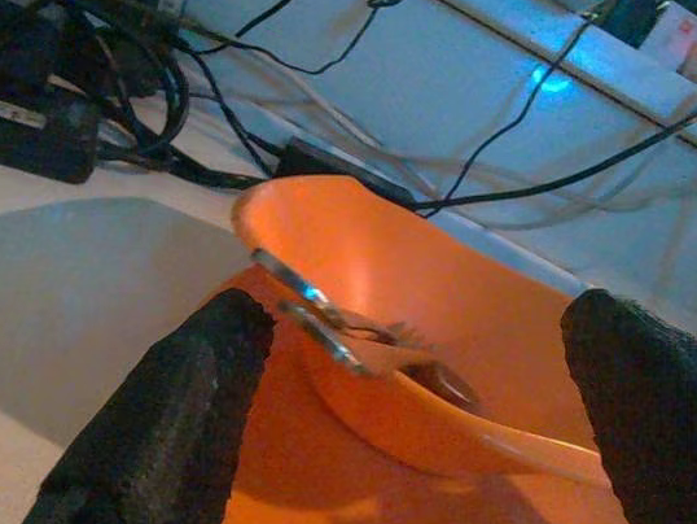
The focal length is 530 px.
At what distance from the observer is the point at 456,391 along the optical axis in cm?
25.0

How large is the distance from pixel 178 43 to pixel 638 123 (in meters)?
0.417

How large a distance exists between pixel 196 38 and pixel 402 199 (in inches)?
9.49

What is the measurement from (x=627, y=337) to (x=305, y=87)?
459mm

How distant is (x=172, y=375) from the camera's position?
2.76 inches

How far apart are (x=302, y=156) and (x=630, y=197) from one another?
310mm

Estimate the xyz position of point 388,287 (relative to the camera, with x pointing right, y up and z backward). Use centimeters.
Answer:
(2.1, -1.4, -27.7)

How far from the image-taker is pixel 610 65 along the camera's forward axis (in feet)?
1.462

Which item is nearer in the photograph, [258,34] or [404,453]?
[404,453]

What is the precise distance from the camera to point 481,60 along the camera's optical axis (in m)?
0.464

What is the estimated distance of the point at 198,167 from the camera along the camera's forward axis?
361 mm

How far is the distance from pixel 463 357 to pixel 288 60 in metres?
0.344

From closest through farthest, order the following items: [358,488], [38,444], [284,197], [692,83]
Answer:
[38,444], [358,488], [284,197], [692,83]

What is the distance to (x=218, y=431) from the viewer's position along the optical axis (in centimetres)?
7.4

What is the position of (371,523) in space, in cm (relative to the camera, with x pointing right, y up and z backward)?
(0.7, -8.3, -16.2)

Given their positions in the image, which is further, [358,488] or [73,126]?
[73,126]

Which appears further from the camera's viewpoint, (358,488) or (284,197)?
(284,197)

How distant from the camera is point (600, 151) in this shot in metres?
0.471

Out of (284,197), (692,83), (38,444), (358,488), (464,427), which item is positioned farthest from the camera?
(692,83)

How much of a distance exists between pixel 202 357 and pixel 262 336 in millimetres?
23

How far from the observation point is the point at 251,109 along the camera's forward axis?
503mm

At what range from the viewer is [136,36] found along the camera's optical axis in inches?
12.91

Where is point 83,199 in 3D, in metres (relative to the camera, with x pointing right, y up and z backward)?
(-0.137, 0.032, -0.277)
